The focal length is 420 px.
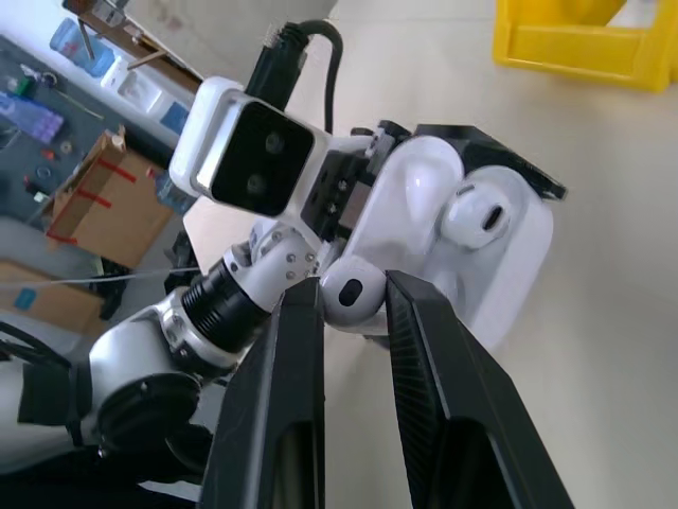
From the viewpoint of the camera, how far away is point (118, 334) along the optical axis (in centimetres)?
28.4

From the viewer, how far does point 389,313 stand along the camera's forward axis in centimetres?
9.1

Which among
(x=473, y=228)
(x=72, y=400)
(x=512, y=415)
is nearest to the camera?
(x=512, y=415)

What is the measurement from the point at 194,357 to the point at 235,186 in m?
0.164

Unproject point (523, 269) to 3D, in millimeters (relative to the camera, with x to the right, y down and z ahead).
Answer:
(55, 4, 121)

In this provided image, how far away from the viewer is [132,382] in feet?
0.867

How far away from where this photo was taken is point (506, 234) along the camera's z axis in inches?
4.64

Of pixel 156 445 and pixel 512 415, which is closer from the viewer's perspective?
pixel 512 415

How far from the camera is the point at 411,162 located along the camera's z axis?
0.403ft

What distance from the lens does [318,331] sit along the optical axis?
7.2 centimetres

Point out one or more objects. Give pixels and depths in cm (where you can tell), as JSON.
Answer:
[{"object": "open white case", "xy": [466, 255], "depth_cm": 12.6}, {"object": "yellow bin", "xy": [572, 41]}]

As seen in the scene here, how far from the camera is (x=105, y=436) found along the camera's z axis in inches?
10.37

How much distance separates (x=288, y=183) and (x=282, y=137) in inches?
0.77

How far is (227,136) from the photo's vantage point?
15.7 cm

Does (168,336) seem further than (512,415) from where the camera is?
Yes

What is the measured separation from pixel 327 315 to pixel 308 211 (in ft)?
0.314

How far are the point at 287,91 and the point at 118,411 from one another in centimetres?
22.1

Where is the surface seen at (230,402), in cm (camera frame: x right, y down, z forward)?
(-1.5, 2.2, 6.2)
